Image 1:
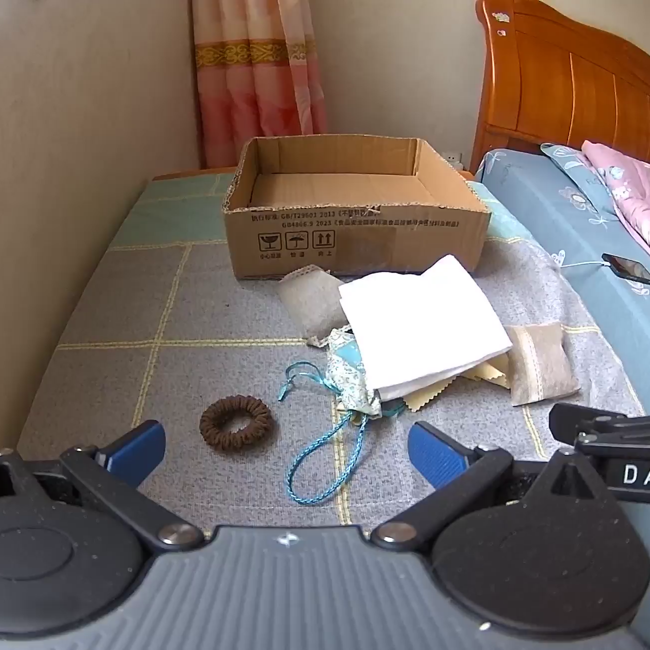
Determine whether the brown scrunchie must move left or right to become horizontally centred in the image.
right

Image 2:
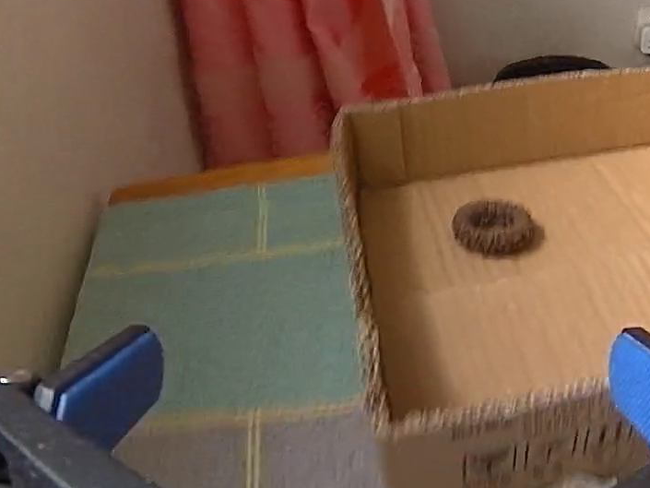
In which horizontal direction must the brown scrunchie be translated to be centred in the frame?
left

